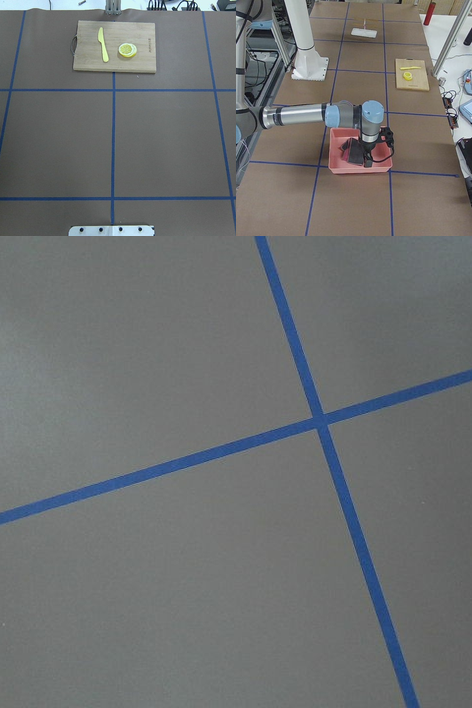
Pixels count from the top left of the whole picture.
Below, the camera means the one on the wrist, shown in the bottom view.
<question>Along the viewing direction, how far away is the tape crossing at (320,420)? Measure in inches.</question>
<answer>15.5in.</answer>
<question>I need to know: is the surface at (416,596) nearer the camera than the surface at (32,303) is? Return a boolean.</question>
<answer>True</answer>
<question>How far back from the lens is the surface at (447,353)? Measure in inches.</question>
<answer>15.3in.</answer>
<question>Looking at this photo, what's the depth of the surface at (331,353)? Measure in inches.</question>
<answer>15.7in.</answer>
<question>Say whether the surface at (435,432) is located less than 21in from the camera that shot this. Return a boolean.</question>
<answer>True</answer>
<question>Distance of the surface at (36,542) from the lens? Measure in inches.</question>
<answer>16.2in.</answer>
